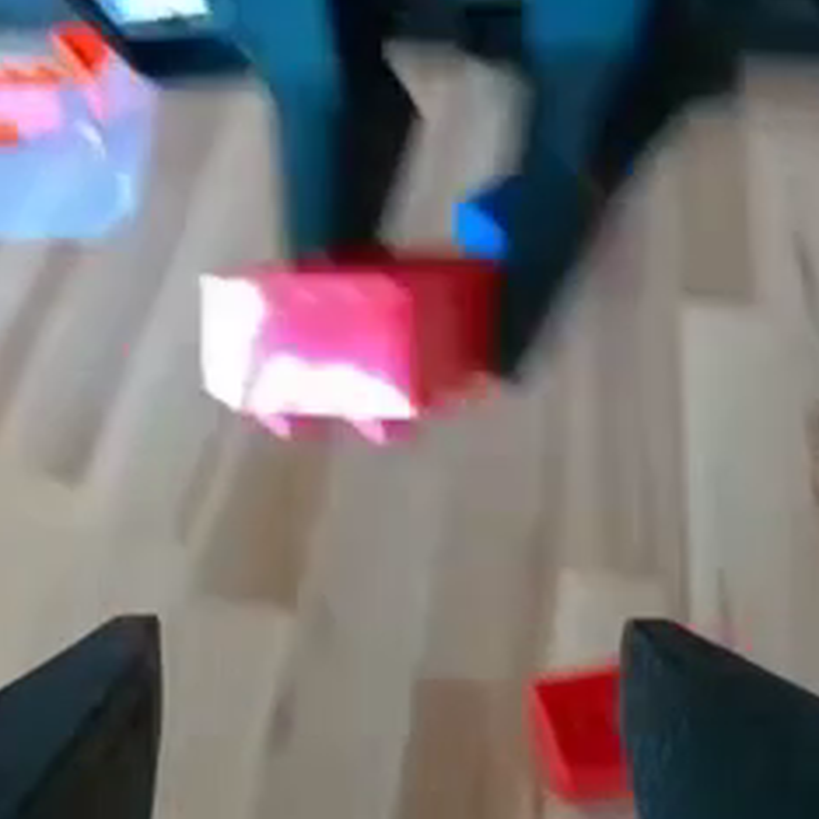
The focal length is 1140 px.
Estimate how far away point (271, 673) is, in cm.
37.5
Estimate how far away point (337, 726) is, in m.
0.36
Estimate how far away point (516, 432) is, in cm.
43.6
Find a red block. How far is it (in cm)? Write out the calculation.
Pixel: (572, 698)
Edges: (572, 672), (585, 801)
Size in pixels = sqrt((585 - 572)^2 + (801 - 672)^2) = 130 px
Real size ≈ 3.7 cm
Depth = focal length * real size / size in pixels = 1140 * 3.7 / 130 = 32.4 cm
